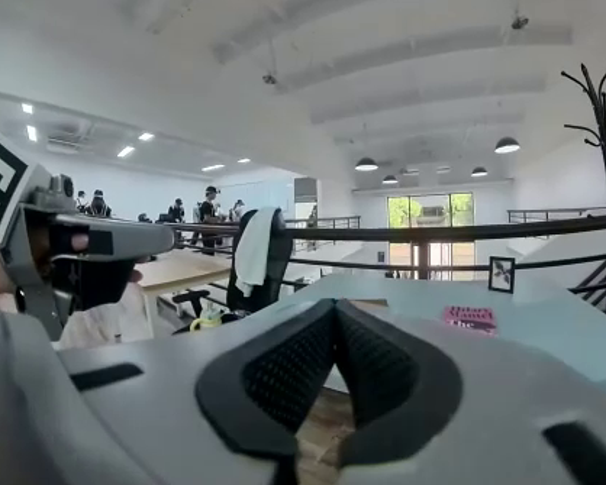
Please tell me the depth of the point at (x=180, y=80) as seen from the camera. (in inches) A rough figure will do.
I'd say 96 in.
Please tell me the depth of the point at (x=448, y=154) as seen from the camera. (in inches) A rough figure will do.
I'd say 217 in.
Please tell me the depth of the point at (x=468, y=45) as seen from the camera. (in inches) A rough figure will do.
I'd say 72 in.
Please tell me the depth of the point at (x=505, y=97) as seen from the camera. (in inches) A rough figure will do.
I'd say 105 in.
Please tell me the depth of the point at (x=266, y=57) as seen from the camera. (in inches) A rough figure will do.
I'd say 107 in.
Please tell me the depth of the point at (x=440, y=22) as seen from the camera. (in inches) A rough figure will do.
I'd say 65 in.
